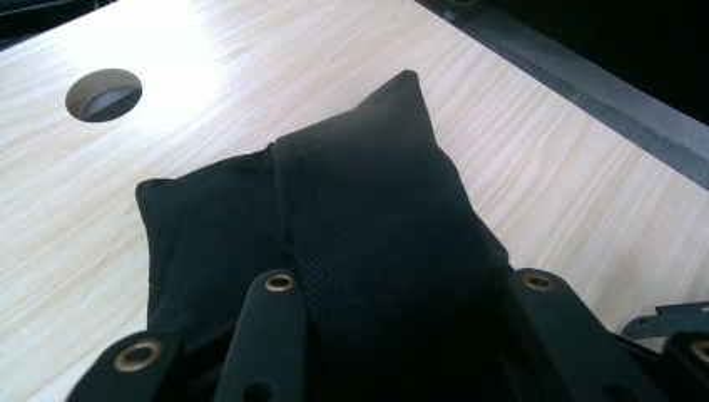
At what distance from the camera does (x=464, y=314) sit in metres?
0.07

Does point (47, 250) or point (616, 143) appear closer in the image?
point (47, 250)

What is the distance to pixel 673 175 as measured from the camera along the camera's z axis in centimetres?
25.9

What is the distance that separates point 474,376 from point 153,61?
0.977 feet

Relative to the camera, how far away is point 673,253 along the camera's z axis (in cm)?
23.1

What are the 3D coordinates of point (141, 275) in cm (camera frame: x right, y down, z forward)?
(-11.8, 4.1, 20.0)

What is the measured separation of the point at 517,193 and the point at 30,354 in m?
0.29

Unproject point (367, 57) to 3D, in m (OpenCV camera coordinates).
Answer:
(0.010, -0.114, 0.287)

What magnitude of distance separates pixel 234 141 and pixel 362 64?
0.12m

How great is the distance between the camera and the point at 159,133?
24.2 centimetres

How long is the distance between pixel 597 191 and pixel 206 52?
0.30 m

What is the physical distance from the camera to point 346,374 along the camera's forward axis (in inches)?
2.62

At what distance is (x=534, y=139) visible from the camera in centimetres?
26.4

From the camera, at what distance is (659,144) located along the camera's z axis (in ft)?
3.77

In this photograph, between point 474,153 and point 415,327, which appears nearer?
point 415,327

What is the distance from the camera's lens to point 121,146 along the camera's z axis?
235 mm

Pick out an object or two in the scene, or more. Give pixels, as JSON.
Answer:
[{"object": "black cloth bag", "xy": [351, 220]}]

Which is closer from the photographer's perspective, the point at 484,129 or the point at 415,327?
the point at 415,327
